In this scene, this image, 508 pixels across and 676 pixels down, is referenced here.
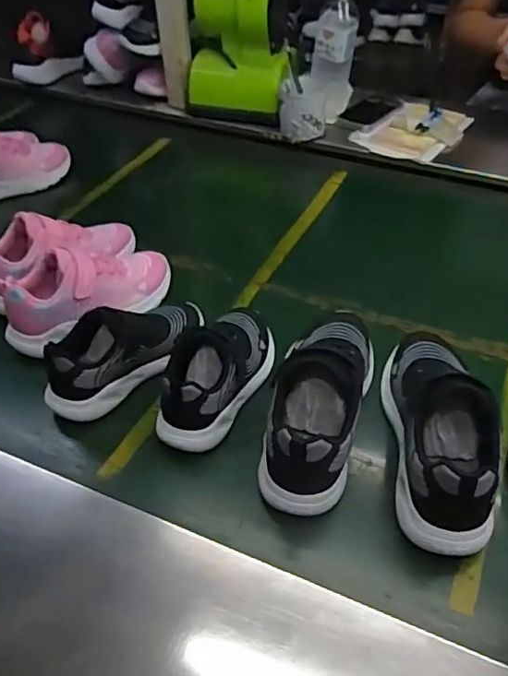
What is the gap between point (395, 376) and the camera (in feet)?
1.872

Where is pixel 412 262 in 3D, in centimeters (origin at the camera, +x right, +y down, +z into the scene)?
(31.1, -14.0, 107.1)

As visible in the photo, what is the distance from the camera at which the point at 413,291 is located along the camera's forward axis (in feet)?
3.544

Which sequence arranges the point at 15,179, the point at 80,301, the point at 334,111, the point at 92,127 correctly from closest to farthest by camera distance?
1. the point at 80,301
2. the point at 15,179
3. the point at 334,111
4. the point at 92,127

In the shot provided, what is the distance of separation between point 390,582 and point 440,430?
0.503 ft

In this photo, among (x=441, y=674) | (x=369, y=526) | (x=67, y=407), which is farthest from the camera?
(x=67, y=407)

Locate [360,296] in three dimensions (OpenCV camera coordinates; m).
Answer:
(0.219, -0.077, 1.109)

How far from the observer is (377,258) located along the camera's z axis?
1.088 metres

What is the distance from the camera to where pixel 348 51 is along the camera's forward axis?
98.2 cm

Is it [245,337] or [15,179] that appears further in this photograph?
[15,179]

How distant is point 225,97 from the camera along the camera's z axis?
1063 millimetres

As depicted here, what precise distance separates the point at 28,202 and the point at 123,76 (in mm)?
368

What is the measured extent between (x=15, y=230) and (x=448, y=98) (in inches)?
56.39

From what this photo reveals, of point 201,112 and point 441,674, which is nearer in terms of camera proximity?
point 441,674

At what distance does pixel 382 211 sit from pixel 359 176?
78 mm

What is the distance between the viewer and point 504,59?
97.0 centimetres

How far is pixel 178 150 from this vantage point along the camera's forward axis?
43.50 inches

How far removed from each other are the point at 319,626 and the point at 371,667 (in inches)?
1.88

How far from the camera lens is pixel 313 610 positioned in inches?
15.58

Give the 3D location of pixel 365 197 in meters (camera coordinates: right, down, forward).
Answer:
(0.215, -0.259, 1.070)

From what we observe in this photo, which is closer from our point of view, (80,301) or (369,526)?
(369,526)

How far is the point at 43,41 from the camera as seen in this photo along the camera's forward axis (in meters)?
1.200

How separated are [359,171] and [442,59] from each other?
83.4 centimetres
